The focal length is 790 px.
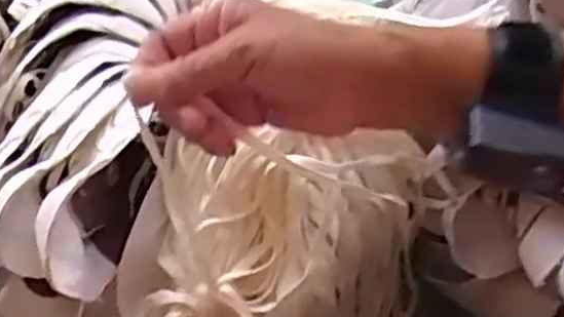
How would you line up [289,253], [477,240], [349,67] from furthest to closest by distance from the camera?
[477,240] → [289,253] → [349,67]

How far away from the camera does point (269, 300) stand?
63.4cm

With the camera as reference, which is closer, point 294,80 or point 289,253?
point 294,80

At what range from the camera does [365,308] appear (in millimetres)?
792

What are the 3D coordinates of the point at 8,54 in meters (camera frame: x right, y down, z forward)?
(-0.260, -0.099, 0.739)

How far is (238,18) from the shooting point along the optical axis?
0.393 m

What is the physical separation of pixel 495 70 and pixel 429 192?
388 millimetres

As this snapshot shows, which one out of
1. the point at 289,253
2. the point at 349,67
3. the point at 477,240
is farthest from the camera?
the point at 477,240

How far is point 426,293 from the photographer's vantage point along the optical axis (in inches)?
34.17

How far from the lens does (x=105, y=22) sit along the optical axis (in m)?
0.732

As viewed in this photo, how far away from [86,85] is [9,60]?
12.8 cm

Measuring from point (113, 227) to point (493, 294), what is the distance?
0.351 m

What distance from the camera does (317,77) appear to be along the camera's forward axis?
15.16 inches

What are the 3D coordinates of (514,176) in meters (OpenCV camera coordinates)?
(0.105, 0.008, 0.364)

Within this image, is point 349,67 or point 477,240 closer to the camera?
point 349,67

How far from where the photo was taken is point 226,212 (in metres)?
0.628

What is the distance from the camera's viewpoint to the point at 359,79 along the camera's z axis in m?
0.384

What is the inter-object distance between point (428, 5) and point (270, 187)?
0.231m

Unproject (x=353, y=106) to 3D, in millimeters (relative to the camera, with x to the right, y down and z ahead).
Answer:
(36, -26, 397)

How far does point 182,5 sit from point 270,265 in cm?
31.7

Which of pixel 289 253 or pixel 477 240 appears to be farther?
pixel 477 240

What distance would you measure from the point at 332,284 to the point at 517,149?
306 millimetres

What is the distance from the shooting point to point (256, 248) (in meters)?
0.654
